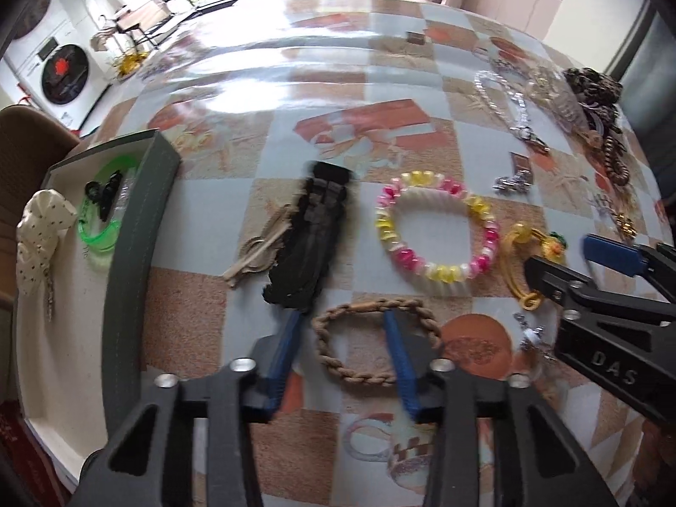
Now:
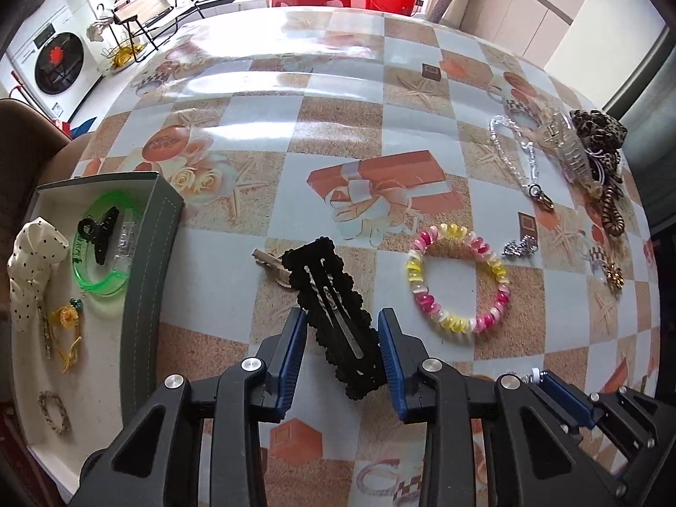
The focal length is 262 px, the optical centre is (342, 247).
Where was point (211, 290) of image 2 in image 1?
[200, 230]
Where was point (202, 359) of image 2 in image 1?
[187, 298]
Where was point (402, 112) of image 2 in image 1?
[386, 70]
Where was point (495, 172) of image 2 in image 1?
[482, 116]
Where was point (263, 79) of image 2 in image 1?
[257, 55]
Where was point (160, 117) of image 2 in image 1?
[163, 97]
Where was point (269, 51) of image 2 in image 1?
[263, 33]
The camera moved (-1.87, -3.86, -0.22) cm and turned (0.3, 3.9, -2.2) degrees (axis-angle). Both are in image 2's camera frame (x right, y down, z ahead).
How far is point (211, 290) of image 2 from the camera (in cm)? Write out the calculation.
In image 1: (200, 230)
Lens distortion: too large to triangulate
Depth by eye ≈ 14.0 cm
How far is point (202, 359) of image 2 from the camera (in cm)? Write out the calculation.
In image 1: (187, 298)
Lens distortion: too large to triangulate
Depth by eye ≈ 12.6 cm
